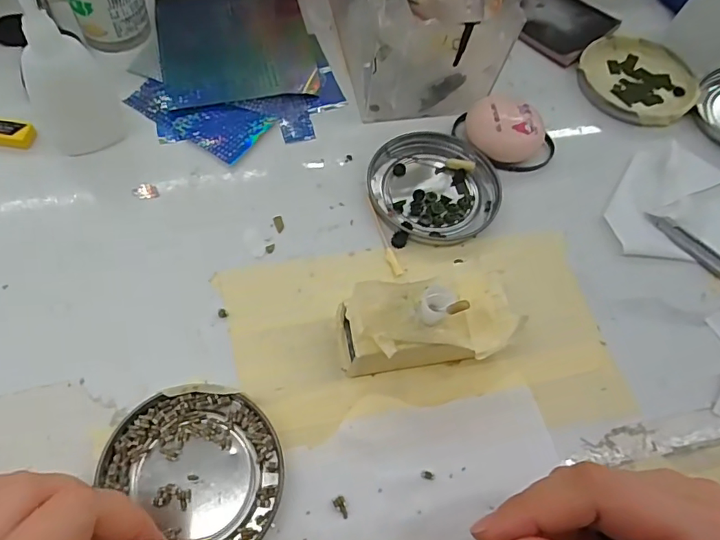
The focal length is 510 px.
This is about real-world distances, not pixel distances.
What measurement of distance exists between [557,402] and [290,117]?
0.231m

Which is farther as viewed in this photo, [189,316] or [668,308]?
[668,308]

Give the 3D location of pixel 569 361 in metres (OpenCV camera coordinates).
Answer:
(0.110, 0.048, 0.277)

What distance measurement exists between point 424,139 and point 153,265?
0.187 metres

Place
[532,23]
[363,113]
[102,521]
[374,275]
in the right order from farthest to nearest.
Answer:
[532,23]
[363,113]
[374,275]
[102,521]

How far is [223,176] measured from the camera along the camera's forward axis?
1.014 ft

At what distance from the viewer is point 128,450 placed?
0.227 m

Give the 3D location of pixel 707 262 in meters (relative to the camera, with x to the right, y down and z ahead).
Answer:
(0.202, -0.005, 0.311)

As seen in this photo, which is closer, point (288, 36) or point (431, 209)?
point (431, 209)

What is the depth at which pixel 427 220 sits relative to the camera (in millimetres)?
307

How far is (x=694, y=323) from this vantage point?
0.296m

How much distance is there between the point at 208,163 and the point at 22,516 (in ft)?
0.698

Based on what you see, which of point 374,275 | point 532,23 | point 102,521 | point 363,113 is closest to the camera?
point 102,521

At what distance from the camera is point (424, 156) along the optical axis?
32.9 centimetres

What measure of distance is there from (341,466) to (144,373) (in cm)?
10.7

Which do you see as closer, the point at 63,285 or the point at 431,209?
the point at 63,285

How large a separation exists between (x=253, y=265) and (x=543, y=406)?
0.169m

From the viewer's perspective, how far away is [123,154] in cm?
31.0

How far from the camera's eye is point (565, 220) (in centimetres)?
31.7

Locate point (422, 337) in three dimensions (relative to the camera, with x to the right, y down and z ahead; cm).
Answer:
(2.9, 3.1, 23.8)

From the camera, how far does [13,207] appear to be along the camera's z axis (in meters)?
0.284

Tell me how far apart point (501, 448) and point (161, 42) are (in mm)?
340

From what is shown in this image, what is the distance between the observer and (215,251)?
28.5cm
